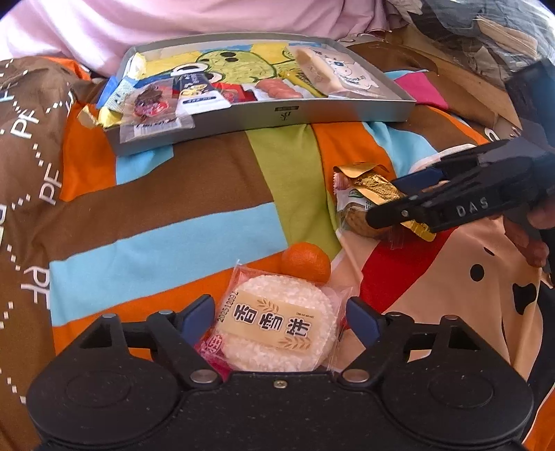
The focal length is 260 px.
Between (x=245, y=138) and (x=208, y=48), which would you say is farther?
(x=208, y=48)

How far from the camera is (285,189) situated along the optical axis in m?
0.222

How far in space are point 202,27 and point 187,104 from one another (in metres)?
0.268

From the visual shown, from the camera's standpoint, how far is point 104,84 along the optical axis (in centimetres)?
25.3

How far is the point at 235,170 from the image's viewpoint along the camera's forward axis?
0.215m

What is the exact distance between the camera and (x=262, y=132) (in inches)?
9.27

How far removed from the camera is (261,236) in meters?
0.203

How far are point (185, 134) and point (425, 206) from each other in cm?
20.6

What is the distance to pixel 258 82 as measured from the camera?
264 millimetres

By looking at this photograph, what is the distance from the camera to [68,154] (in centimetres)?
18.8

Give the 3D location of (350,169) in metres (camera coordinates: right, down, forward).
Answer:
(0.063, -0.062, 0.219)

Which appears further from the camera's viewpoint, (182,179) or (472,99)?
(472,99)

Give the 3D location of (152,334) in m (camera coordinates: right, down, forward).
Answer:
(-0.046, 0.034, 0.080)

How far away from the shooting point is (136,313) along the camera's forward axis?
0.147 meters

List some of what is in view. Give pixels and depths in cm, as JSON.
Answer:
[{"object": "rice cracker", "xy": [278, 323], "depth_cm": 14.6}]

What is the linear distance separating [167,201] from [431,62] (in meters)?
0.528

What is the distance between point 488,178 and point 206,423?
18.4 centimetres

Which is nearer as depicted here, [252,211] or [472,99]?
[252,211]
